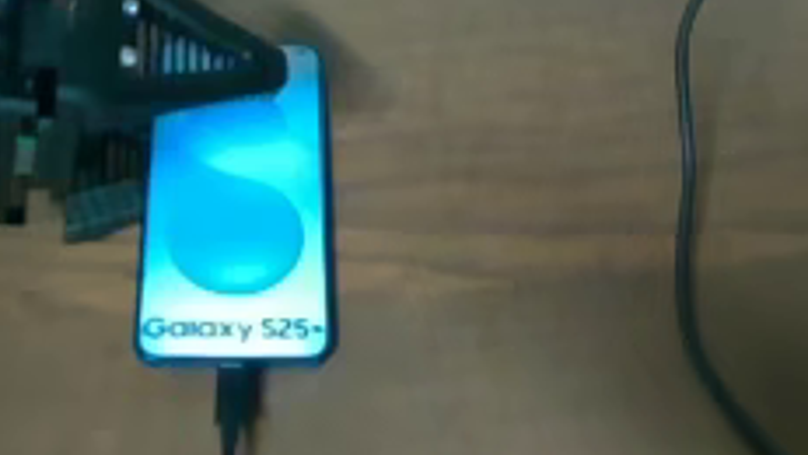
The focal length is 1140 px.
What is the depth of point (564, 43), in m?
0.51
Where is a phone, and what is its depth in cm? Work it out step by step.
Pixel: (236, 260)
Edge pixels: (148, 204), (327, 204)
Apparent size = 327 - 148 = 179 px
True size ≈ 7.4 cm
Depth = focal length · true size / apparent size = 1140 · 7.4 / 179 = 47.1 cm
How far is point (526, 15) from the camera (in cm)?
52.5
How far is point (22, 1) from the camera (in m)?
0.40
